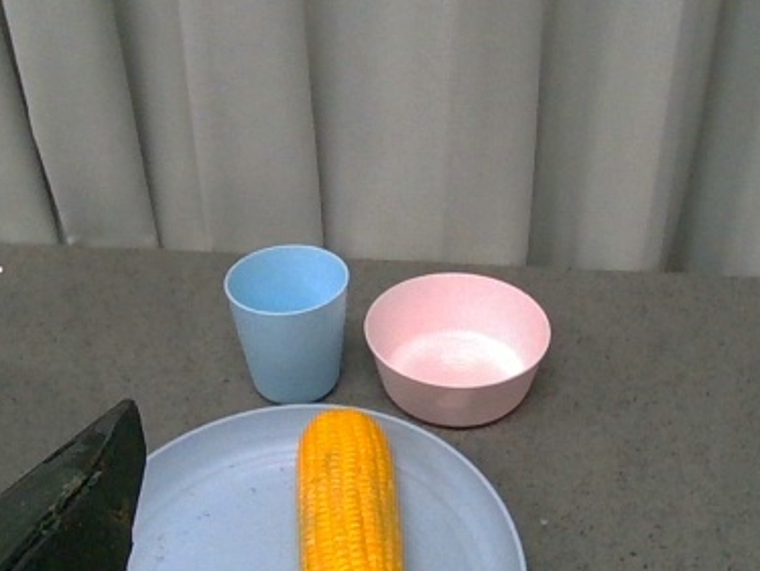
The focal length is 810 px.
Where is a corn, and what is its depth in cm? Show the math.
Location: (348, 523)
Edges: (302, 563), (401, 556)
Apparent span = √((401 − 302)² + (563 − 556)²) = 99 px
Real span ≈ 4.7 cm
Depth = focal length × real span ÷ apparent span = 810 × 4.7 ÷ 99 = 38.5 cm
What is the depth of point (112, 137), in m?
0.64
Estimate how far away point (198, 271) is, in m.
0.67
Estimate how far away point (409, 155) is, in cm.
63.6
